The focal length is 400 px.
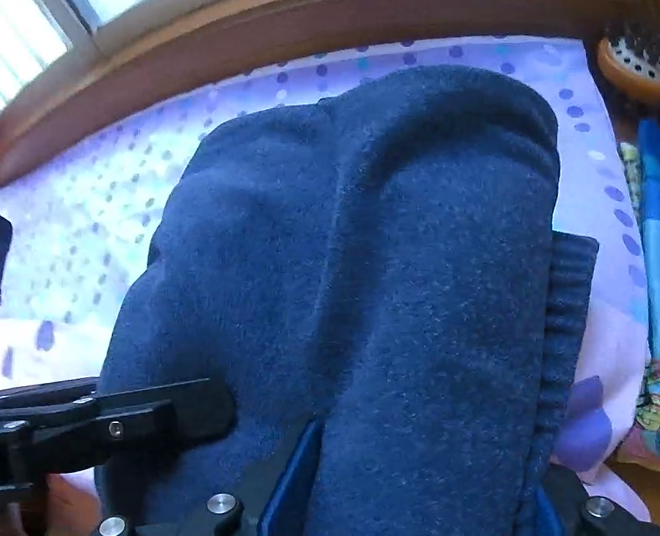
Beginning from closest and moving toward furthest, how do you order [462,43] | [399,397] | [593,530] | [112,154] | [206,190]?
[593,530]
[399,397]
[206,190]
[462,43]
[112,154]

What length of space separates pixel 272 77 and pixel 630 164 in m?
0.365

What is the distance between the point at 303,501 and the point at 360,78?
14.45 inches

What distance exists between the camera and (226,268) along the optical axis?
13.9cm

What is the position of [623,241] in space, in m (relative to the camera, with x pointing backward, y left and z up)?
(-0.195, -0.178, 0.023)

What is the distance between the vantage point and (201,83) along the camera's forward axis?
1.500ft

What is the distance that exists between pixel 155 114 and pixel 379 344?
511 millimetres

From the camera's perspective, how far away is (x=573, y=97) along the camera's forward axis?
27.0 cm

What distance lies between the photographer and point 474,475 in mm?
84

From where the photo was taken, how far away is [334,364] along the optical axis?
0.368ft

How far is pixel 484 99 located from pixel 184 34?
0.445 metres

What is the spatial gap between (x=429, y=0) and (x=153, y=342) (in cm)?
38.4

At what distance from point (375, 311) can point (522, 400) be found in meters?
0.049

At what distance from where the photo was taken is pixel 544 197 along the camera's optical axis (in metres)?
0.114

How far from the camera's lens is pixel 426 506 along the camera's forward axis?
82 millimetres

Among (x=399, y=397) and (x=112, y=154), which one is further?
(x=112, y=154)

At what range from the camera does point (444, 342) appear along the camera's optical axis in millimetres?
97

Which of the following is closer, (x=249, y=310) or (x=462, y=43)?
(x=249, y=310)

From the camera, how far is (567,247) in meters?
0.112

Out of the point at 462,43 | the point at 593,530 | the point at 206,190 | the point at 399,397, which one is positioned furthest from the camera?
the point at 462,43

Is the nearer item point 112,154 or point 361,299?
point 361,299

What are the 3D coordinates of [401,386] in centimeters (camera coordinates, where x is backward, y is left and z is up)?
(-9.6, -1.8, -3.0)

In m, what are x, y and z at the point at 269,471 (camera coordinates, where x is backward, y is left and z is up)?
(-0.089, 0.017, -0.050)
